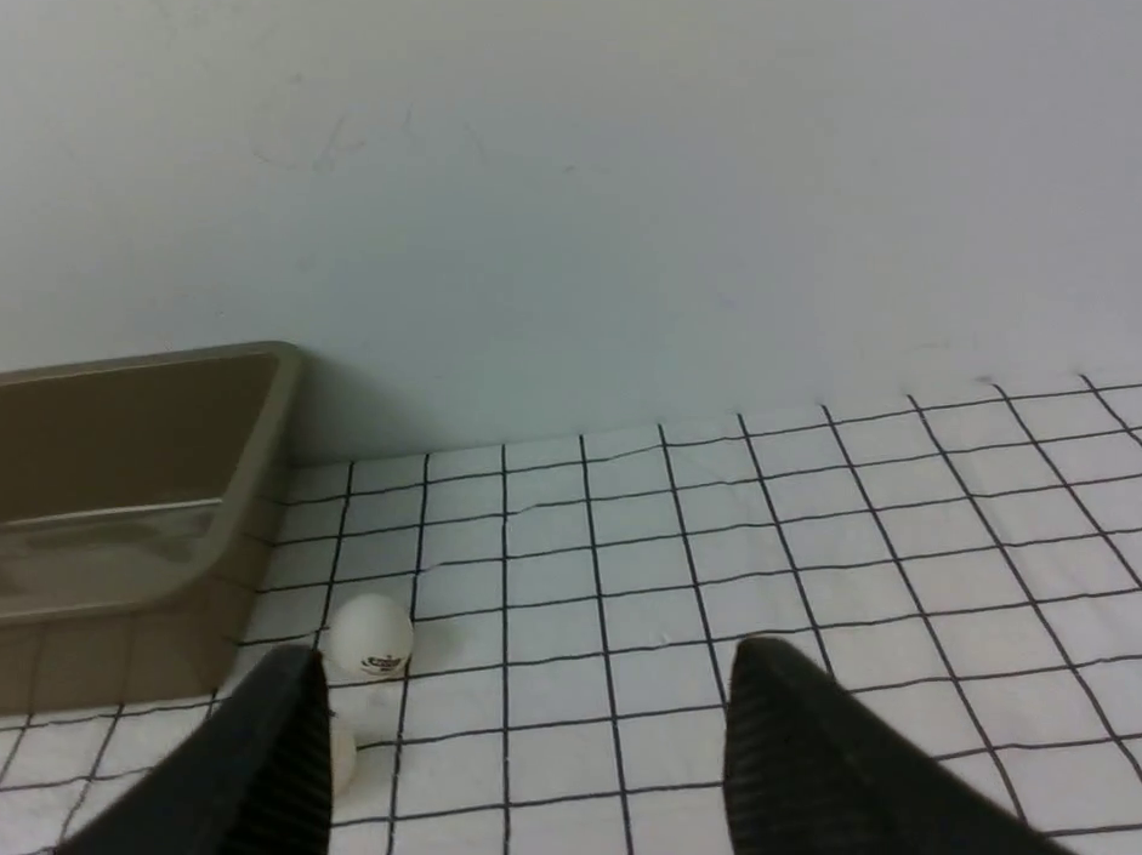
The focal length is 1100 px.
(1) Is the plain ball seen at (370, 626)'s width under 2 cm? Write 1 for yes and 0 for no.
Solution: 0
(2) Depth estimate for the plain ball seen at (370, 626), please.
Solution: The z-distance from the camera to the plain ball seen at (370, 626) is 51.9 cm.
